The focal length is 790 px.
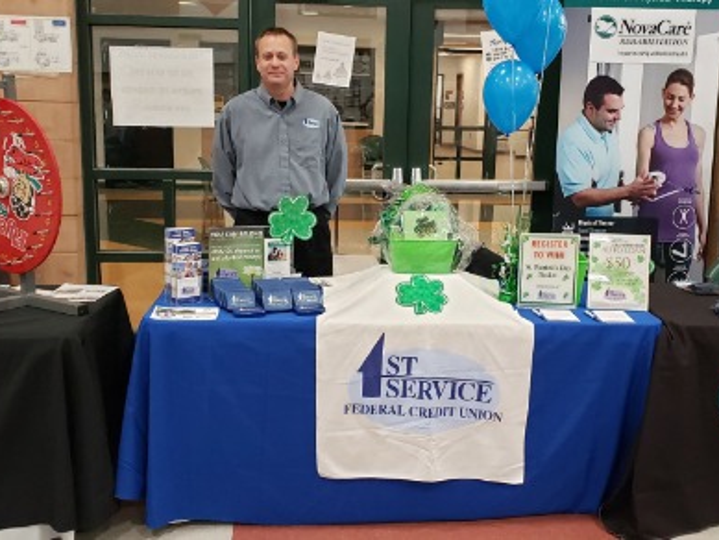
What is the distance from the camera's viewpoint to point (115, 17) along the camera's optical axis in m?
4.01

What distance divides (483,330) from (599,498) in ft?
2.19

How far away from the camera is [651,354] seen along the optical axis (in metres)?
2.24

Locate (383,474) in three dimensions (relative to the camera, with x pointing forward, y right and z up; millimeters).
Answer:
(2263, 69, -582)

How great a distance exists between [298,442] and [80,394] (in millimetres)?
600

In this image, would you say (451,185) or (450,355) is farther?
(451,185)

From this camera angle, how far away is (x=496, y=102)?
2.65 m

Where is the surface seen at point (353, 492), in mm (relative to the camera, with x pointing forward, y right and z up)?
(2294, -16, -643)

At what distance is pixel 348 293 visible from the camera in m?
2.38

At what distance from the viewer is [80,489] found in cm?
208

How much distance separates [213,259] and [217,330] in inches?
12.7

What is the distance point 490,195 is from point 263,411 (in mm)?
2480

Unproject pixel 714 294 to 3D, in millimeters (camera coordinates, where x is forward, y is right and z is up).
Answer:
(2565, 1161, -82)

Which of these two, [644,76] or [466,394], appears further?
[644,76]

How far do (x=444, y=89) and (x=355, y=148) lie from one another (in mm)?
581

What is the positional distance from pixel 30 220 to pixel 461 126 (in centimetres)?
270

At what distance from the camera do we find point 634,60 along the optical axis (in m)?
3.97

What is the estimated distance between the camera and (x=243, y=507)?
2291 millimetres

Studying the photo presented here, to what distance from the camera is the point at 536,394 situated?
225 centimetres

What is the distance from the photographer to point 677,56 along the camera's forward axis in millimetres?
3970

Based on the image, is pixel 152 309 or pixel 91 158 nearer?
pixel 152 309
